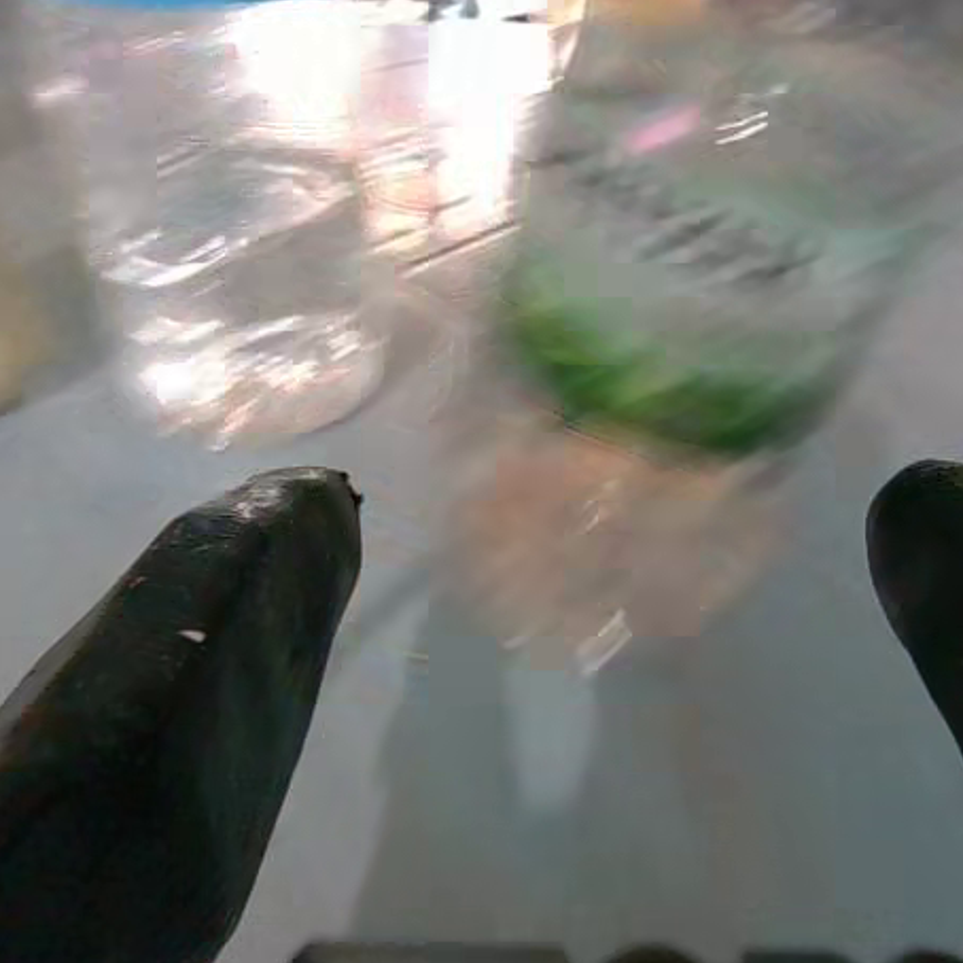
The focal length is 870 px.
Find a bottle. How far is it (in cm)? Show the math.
Location: (194, 79)
Edges: (84, 208), (349, 161)
Size in the image = √((349 - 84)² + (208 - 161)²) = 269 px
Real size ≈ 5.0 cm
Depth = focal length · real size / size in the image = 870 · 5.0 / 269 = 16.2 cm
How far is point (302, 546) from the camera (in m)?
0.085
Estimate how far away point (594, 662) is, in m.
0.156
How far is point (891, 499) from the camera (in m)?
0.101
